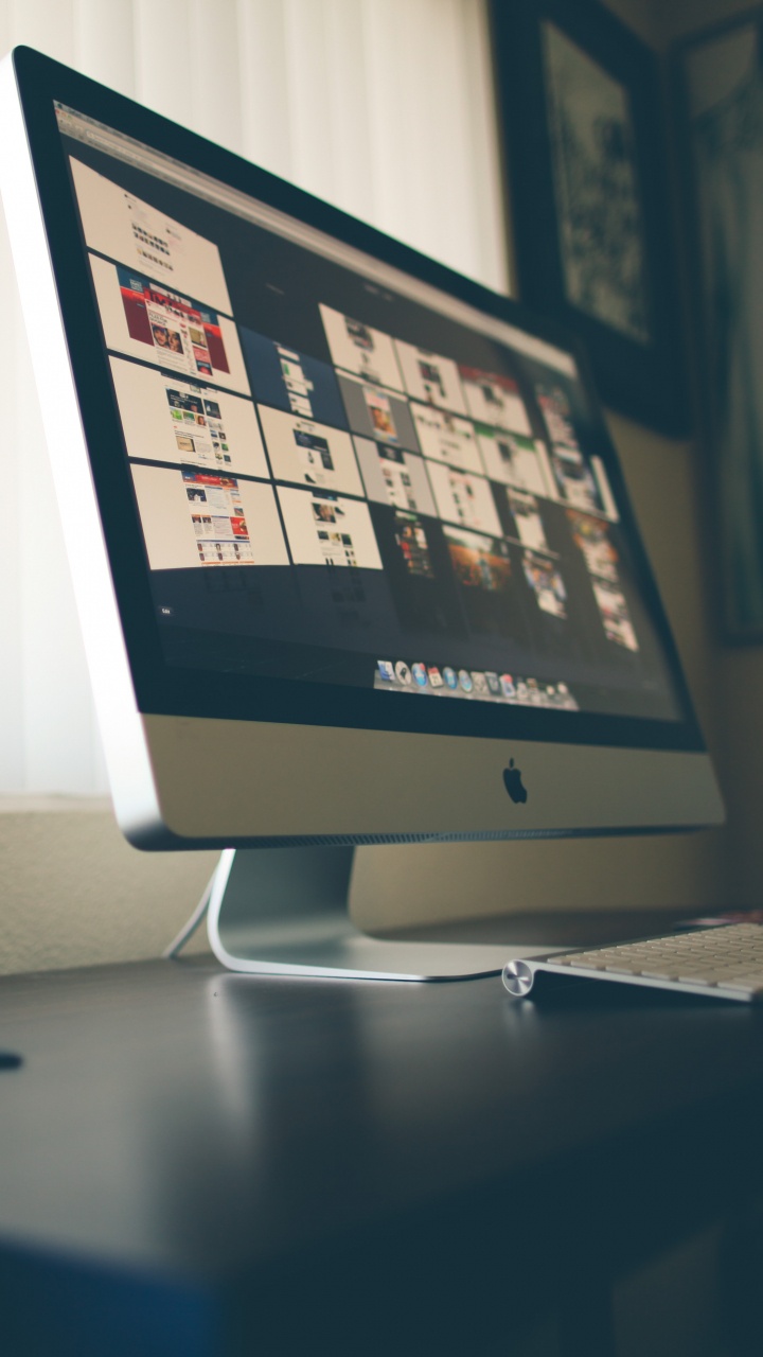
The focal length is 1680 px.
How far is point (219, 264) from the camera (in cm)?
96.4
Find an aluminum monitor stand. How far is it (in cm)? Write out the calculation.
Position in the image: (318, 924)
Edge pixels: (212, 892), (546, 949)
Size in the image = √((546 − 212)² + (949 − 892)²) = 339 px
Physical size ≈ 20.5 cm
Distance = focal length × physical size / size in the image = 1680 × 20.5 / 339 = 101.6 cm
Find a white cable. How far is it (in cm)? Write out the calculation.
Position in the image: (191, 923)
Edge pixels: (167, 959), (216, 867)
Size in the image = √((216 − 167)² + (959 − 867)²) = 104 px
Physical size ≈ 6.7 cm
Distance = focal length × physical size / size in the image = 1680 × 6.7 / 104 = 108.2 cm
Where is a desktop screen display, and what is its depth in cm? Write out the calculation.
Position in the image: (353, 465)
Edge pixels: (54, 112), (674, 726)
Size in the image = √((674 − 54)² + (726 − 112)²) = 873 px
Physical size ≈ 51.8 cm
Distance = focal length × physical size / size in the image = 1680 × 51.8 / 873 = 99.7 cm
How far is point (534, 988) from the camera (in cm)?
83.4
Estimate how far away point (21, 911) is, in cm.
109.2
